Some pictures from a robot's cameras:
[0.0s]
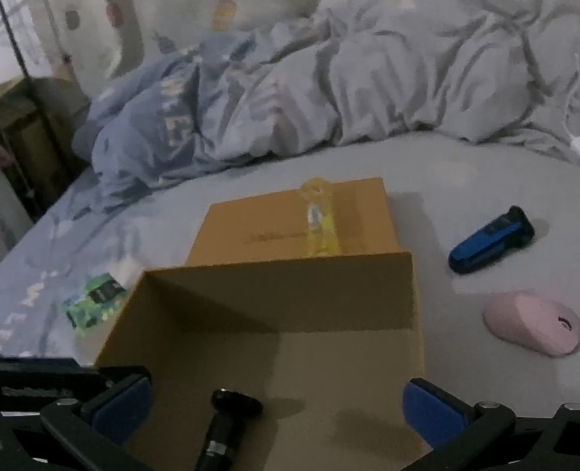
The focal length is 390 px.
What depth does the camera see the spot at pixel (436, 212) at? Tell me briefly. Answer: Its depth is about 22.6 inches.
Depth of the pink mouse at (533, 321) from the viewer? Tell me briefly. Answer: I'd say 13.2 inches.
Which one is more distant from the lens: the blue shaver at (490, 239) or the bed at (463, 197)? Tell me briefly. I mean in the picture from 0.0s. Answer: The bed is deeper.
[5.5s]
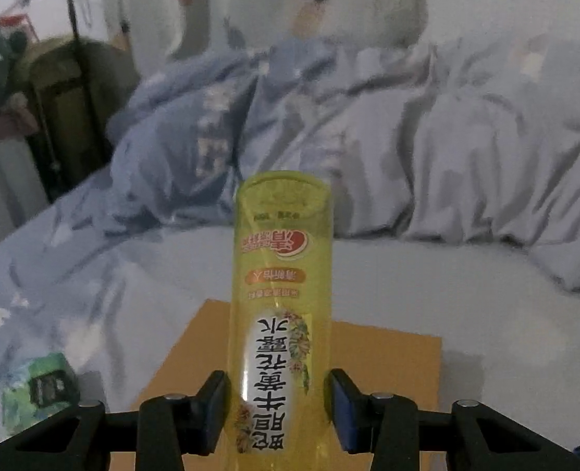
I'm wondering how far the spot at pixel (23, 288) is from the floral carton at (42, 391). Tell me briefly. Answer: About 13.7 inches apart.
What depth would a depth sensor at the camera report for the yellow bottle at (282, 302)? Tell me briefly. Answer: Around 5.1 inches.
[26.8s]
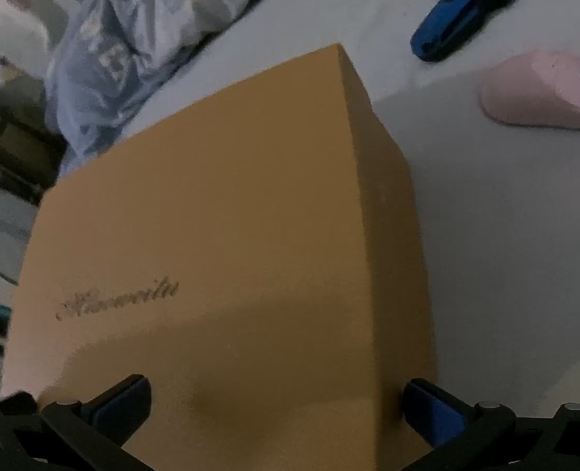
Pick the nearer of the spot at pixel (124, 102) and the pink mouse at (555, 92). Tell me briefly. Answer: The pink mouse at (555, 92) is nearer the lens.
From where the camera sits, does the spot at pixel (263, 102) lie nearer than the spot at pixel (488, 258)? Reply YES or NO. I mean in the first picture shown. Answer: NO.
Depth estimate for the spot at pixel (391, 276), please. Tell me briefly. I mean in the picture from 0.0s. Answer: The camera is 14.0 inches from the spot at pixel (391, 276).
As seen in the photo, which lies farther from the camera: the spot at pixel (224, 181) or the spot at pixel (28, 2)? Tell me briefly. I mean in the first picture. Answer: The spot at pixel (28, 2) is further away.
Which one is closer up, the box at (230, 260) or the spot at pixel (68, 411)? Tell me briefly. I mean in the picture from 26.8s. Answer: The spot at pixel (68, 411) is closer.
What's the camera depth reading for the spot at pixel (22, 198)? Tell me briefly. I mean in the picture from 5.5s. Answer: 42.0 inches.
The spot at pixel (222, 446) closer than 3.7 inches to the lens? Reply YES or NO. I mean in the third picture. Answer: NO.
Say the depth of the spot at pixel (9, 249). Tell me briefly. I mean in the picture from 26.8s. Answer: 44.0 inches from the camera.
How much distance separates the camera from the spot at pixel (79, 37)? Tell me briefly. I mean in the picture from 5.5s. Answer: It's roughly 45.4 inches from the lens.
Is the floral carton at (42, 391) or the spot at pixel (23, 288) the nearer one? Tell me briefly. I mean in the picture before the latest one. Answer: The floral carton at (42, 391) is closer.
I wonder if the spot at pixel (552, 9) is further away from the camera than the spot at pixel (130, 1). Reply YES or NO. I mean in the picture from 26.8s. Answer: NO.
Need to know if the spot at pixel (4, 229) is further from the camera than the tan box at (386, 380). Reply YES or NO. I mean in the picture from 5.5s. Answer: YES.
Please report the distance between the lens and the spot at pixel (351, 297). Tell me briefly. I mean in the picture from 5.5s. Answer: I'd say 20.7 inches.
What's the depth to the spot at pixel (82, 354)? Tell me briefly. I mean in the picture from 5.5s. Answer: Maybe 18.2 inches.
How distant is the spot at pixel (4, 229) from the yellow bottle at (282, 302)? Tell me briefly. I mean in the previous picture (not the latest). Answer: I'd say 50.4 inches.
